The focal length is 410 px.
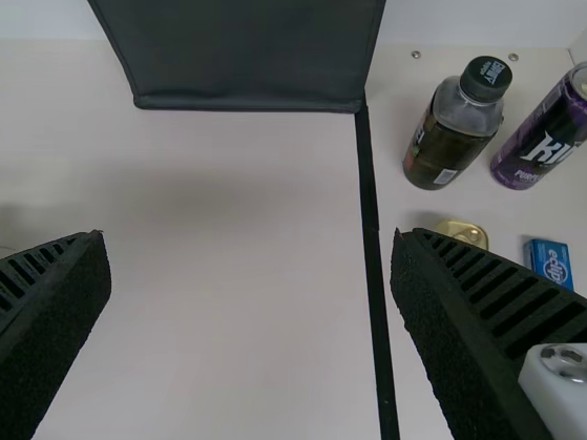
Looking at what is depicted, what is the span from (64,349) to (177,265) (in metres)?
0.374

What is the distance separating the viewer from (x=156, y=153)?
0.510 m

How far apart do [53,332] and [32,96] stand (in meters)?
0.581

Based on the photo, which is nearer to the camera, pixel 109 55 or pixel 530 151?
pixel 530 151

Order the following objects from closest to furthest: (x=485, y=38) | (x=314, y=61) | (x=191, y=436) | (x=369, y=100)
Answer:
1. (x=191, y=436)
2. (x=314, y=61)
3. (x=369, y=100)
4. (x=485, y=38)

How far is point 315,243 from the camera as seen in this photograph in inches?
18.50

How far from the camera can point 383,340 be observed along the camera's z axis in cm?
42.9

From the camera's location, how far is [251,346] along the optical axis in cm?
42.1

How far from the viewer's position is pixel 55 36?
578 mm

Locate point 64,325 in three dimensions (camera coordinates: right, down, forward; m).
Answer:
(-0.049, 0.023, 0.087)

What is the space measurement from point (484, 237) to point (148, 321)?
361 millimetres

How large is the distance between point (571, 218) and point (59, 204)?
0.608m

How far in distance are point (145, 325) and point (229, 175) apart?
7.68 inches

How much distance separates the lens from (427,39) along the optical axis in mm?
597

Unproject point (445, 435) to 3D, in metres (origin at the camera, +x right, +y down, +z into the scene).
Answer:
(0.145, 0.205, 0.396)

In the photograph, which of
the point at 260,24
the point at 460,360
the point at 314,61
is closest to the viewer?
the point at 460,360

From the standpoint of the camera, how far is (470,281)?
0.298 feet

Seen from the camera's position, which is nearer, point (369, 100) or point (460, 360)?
point (460, 360)

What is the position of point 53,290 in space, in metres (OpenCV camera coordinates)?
(-0.050, 0.015, 0.084)

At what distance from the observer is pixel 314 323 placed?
0.433 metres

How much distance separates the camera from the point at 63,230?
18.23 inches

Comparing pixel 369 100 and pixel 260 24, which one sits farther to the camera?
pixel 369 100

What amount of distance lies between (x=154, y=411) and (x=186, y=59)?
0.378 m
